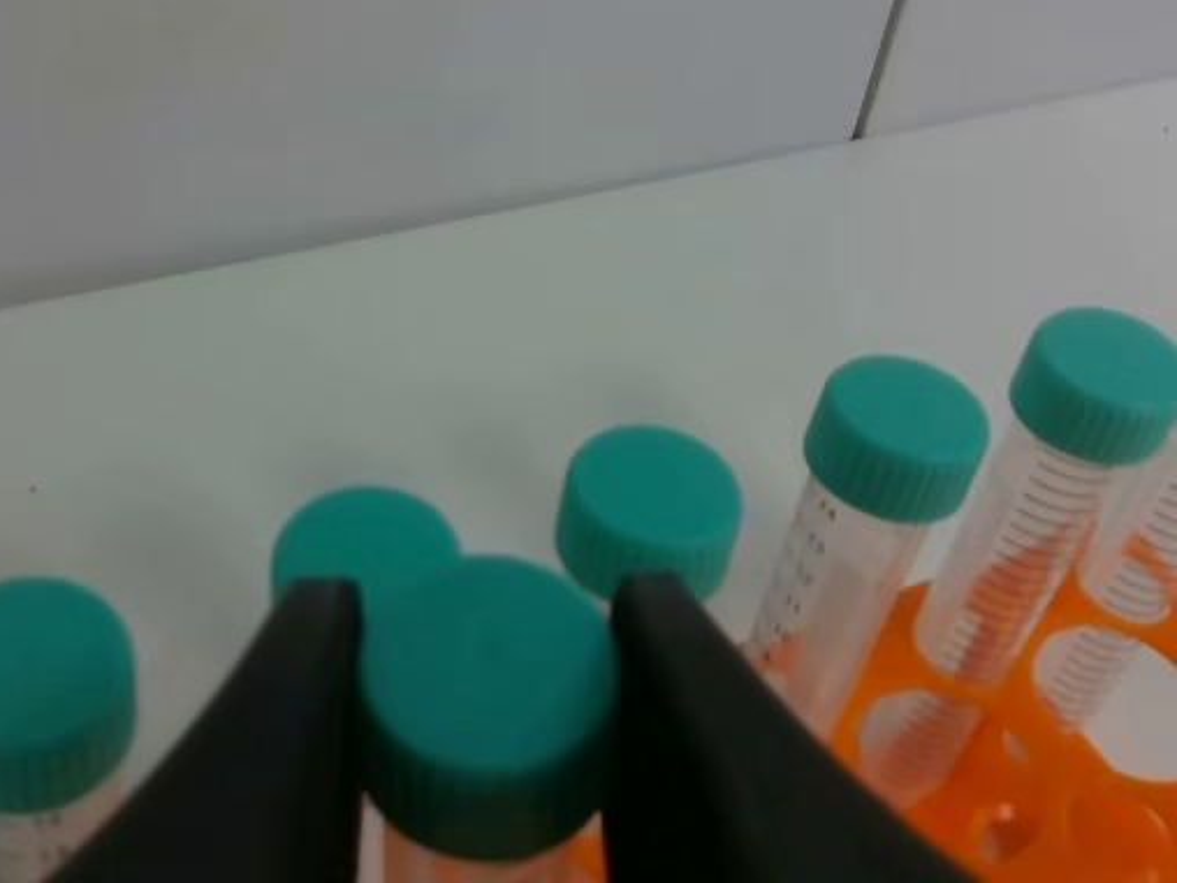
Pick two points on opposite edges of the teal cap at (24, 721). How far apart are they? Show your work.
Physical span ≈ 2.3 cm
Opposite edges: (17, 580), (30, 812)
Span in pixels = √((30 - 17)² + (812 - 580)²) = 232 px
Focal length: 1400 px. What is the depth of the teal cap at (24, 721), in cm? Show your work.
Distance from the camera = focal length × physical span / span in pixels = 1400 × 2.3 / 232 = 13.9 cm
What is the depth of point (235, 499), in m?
0.333
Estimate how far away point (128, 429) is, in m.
0.348
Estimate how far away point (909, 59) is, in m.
0.468
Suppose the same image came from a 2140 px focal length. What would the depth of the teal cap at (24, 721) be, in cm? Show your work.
Distance from the camera = focal length × physical span / span in pixels = 2140 × 2.3 / 232 = 21.2 cm
